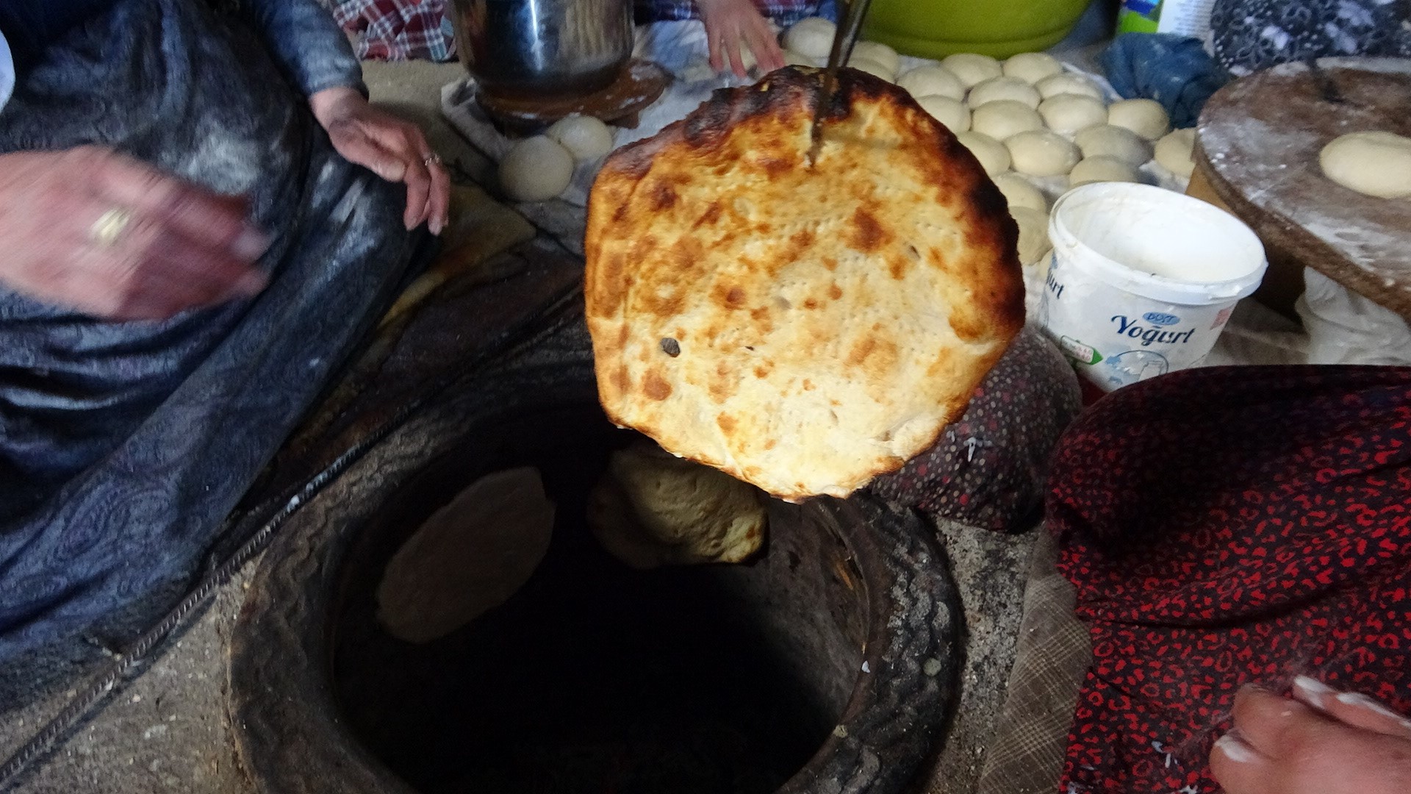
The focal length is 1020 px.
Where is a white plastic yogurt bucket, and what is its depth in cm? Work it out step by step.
Location: (1143, 279)
Opposite edges: (1041, 321), (1253, 234)
Size in the image = √((1253 − 1041)² + (321 − 234)²) = 229 px
Physical size ≈ 21.8 cm
Distance = focal length × physical size / size in the image = 1020 × 21.8 / 229 = 97.1 cm
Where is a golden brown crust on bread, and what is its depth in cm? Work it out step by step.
Location: (797, 283)
Opposite edges: (590, 321), (1013, 245)
Size in the image = √((1013 − 590)² + (321 − 245)²) = 430 px
Physical size ≈ 24.4 cm
Distance = focal length × physical size / size in the image = 1020 × 24.4 / 430 = 57.9 cm
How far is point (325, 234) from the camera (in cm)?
99.0
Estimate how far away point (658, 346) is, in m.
0.603
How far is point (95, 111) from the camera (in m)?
0.820
